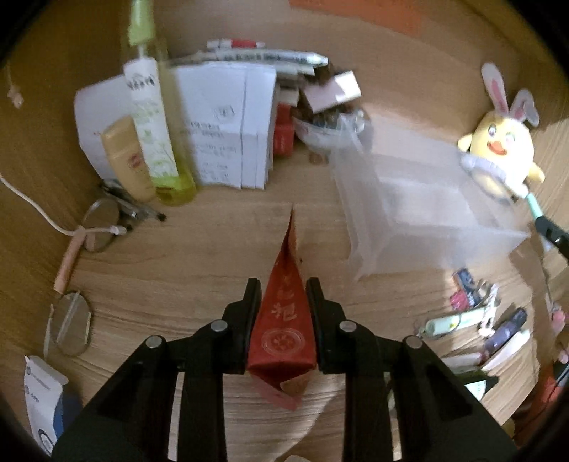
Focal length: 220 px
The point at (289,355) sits 2.5 inches from the camera.
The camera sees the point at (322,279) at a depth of 7.1 inches.
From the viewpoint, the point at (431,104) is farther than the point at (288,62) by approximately 4.9 inches.
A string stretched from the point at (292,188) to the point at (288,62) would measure 5.6 inches.
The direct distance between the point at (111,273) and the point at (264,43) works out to 13.5 inches.
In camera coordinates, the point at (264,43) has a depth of 8.9 inches.
